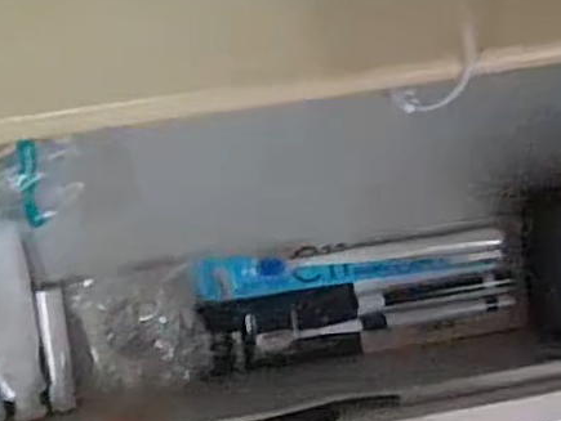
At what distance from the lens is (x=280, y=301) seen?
1.810 ft

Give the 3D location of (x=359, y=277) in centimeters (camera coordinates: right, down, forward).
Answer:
(5.5, 4.7, 55.7)

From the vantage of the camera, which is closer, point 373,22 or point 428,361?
point 373,22

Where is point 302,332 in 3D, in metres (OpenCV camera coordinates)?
(0.015, 0.086, 0.554)

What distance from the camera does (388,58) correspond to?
0.391 m

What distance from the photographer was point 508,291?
56.2 centimetres

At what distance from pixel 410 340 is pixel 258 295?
0.369 ft

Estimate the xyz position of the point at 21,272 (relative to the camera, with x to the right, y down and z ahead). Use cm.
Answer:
(-17.2, 4.1, 52.3)

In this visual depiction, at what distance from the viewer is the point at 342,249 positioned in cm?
55.8

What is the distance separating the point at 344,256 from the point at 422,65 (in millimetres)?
199

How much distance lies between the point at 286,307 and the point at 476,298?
0.133 metres

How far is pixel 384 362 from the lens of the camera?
21.84 inches

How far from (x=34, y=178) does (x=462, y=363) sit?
31.6 cm

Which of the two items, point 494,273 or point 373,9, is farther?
point 494,273

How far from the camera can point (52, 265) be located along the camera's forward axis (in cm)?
52.6

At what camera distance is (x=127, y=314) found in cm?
52.5

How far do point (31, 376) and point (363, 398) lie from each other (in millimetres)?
221

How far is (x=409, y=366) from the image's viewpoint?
1.819 ft

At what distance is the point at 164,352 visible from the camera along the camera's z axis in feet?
1.733

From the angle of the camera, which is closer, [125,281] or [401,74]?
[401,74]

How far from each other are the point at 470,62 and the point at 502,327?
0.243 meters
